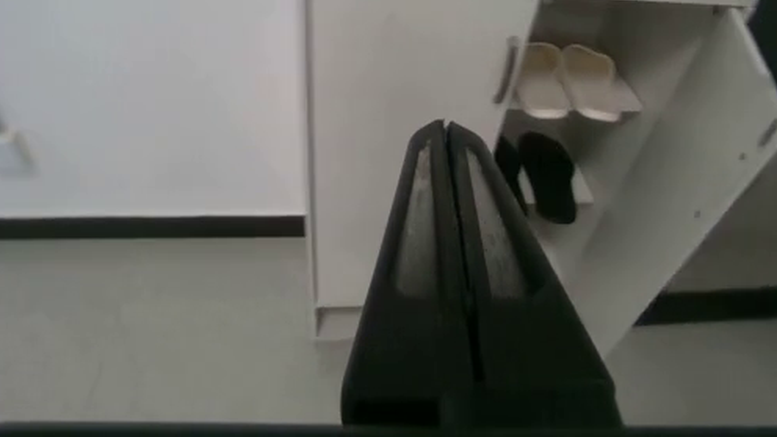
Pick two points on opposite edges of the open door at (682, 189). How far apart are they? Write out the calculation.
Actual size ≈ 13.5 cm
Opposite edges: (636, 163), (722, 212)
Apparent size = sqrt((722 - 636)^2 + (212 - 163)^2) = 99 px
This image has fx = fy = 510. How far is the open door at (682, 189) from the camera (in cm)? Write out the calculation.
Distance = focal length * actual size / apparent size = 510 * 13.5 / 99 = 69.5 cm
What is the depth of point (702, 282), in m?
1.001
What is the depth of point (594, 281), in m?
0.935
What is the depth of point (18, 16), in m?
0.755
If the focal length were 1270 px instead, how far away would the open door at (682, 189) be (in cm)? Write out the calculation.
Distance = focal length * actual size / apparent size = 1270 * 13.5 / 99 = 173.2 cm
